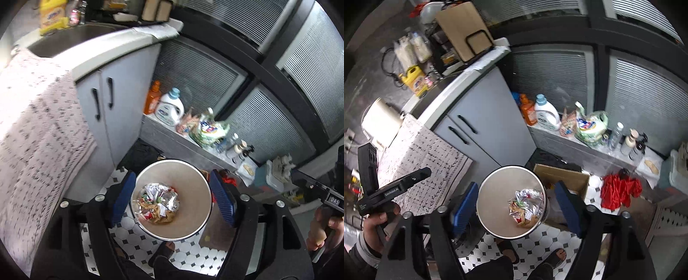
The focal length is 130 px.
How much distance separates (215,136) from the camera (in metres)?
0.761

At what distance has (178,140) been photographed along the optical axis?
916 millimetres

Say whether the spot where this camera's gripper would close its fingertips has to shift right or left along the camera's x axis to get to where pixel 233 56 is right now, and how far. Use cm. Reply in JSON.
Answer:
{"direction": "right", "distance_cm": 28.4}

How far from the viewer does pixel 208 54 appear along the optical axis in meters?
0.535

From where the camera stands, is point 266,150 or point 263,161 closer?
point 266,150

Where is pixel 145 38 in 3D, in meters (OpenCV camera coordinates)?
(-0.081, -0.309, 0.321)

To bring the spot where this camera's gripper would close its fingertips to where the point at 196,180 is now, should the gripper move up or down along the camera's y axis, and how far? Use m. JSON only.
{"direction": "down", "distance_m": 0.102}

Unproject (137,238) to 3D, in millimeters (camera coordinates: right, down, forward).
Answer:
(-251, 738, 740)

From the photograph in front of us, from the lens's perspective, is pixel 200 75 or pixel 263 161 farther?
pixel 263 161

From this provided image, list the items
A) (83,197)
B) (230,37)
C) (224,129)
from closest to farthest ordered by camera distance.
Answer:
1. (230,37)
2. (83,197)
3. (224,129)

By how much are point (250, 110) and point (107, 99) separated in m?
0.717

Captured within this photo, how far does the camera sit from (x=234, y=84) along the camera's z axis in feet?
1.958

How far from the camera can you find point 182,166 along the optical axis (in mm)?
407

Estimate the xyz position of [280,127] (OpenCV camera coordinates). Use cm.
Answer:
(67.7, -6.5, 61.7)

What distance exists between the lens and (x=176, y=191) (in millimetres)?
559

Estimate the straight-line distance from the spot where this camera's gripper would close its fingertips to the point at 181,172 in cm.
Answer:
31.7

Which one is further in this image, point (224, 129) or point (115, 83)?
point (224, 129)

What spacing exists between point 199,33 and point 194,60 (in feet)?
0.515

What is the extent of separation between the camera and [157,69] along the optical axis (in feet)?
2.324

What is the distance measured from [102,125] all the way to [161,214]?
1.365 feet

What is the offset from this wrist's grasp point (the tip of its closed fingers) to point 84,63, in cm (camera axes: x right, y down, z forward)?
(-17.3, -18.2, 5.9)

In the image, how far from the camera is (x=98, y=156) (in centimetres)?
51.5

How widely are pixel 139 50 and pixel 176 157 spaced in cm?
86.6

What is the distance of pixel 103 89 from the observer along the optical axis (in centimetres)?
32.2

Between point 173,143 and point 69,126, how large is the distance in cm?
77.7

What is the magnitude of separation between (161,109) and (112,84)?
0.476 meters

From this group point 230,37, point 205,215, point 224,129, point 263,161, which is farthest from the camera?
point 263,161
